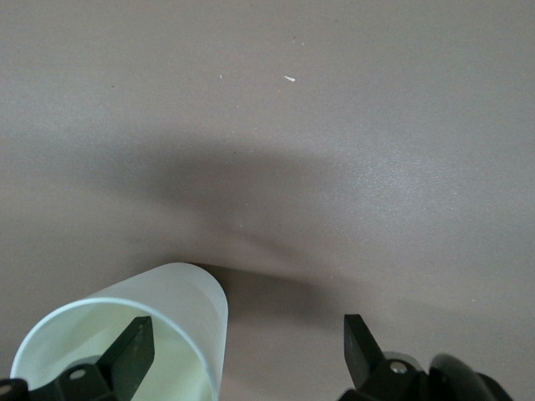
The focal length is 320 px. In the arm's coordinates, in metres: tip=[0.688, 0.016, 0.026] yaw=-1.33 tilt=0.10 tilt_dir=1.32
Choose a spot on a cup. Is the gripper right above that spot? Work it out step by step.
Cup: at (185, 301)
Going straight down, the gripper lands at: (255, 299)
Error right in the picture ≈ -0.022 m
Error up in the picture ≈ 0.020 m
Picture right, in the arm's axes = (cos(yaw), sin(yaw)) = (cos(-1.33), sin(-1.33)) = (0.238, -0.971)
Picture up, in the arm's axes = (-sin(yaw), cos(yaw)) = (0.971, 0.238)
Move = error right × picture right + error up × picture up = -0.022 × (0.238, -0.971) + 0.020 × (0.971, 0.238) = (0.014, 0.026) m
Goal = tip + move = (0.688, 0.016) + (0.014, 0.026) = (0.702, 0.042) m
Length of the move = √(0.014² + 0.026²) = 0.030 m
Lined up (within 0.02 m)? 0.030 ≥ 0.02, so no
